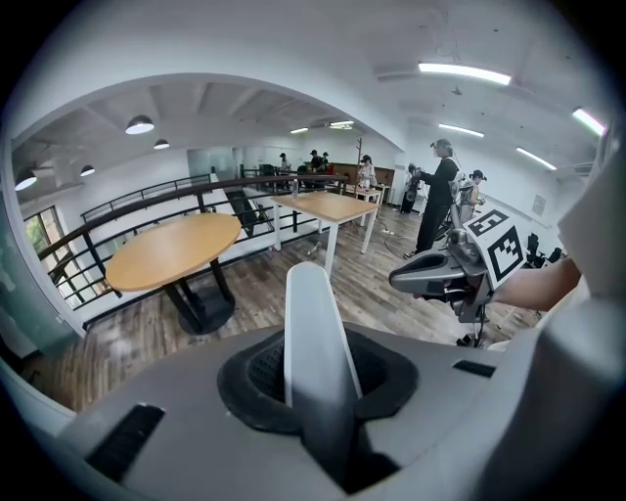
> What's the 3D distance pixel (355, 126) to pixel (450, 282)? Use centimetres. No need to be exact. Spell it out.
Six hundred seventy-six centimetres.
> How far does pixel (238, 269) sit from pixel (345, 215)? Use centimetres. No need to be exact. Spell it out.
One hundred thirty-nine centimetres.
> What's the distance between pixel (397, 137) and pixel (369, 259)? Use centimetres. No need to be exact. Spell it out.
Four hundred forty-five centimetres.
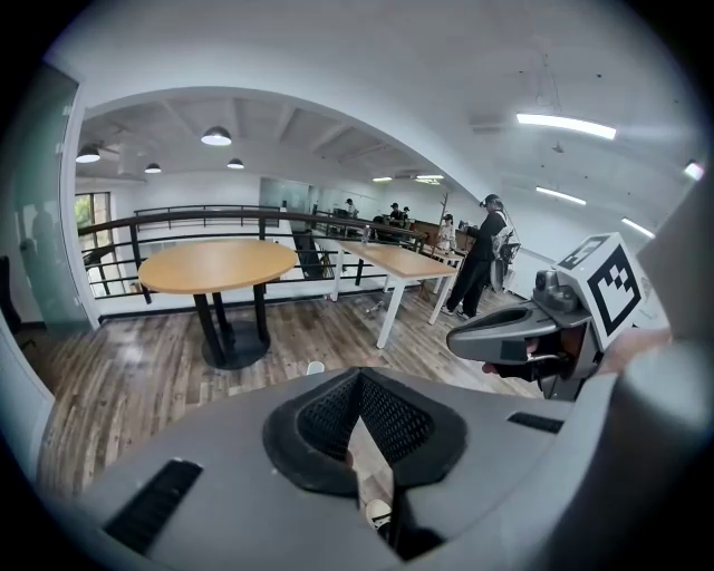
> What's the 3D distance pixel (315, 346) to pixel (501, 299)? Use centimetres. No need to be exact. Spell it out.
Four hundred seventy-five centimetres.
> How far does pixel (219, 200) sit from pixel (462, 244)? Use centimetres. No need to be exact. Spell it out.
Nine hundred thirty-six centimetres.
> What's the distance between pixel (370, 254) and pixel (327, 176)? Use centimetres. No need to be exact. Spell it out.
Seven hundred thirteen centimetres.
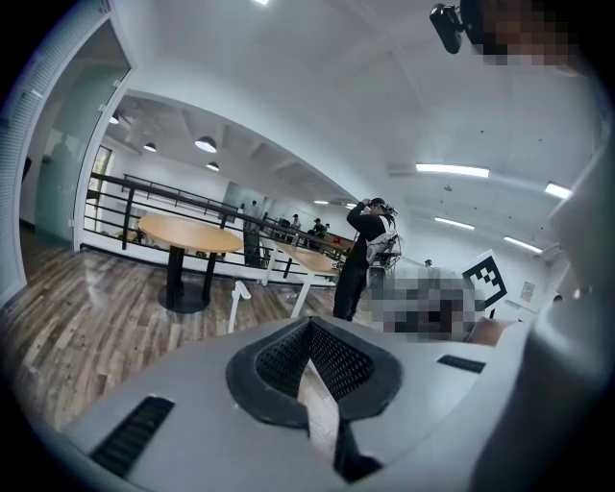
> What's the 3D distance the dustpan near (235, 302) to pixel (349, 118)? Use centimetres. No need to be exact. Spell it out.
Three hundred twenty-eight centimetres.
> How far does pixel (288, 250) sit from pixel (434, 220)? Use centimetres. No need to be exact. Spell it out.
Six hundred twenty-five centimetres.
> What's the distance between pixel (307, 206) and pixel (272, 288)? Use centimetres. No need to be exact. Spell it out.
Six hundred fifty-five centimetres.
